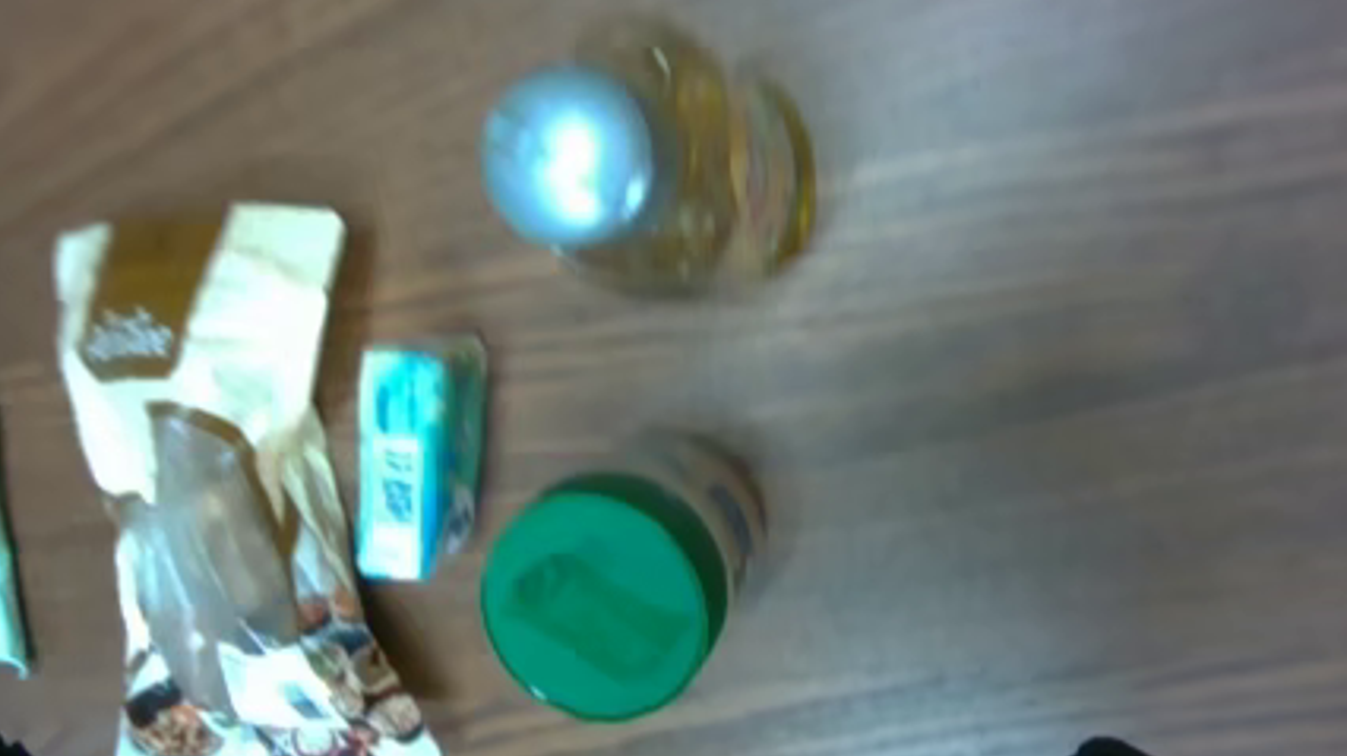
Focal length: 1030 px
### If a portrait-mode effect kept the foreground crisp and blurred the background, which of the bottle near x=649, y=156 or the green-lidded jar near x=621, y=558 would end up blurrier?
the green-lidded jar

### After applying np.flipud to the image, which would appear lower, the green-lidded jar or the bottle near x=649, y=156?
the bottle

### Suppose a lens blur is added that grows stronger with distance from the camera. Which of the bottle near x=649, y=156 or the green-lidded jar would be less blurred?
the bottle

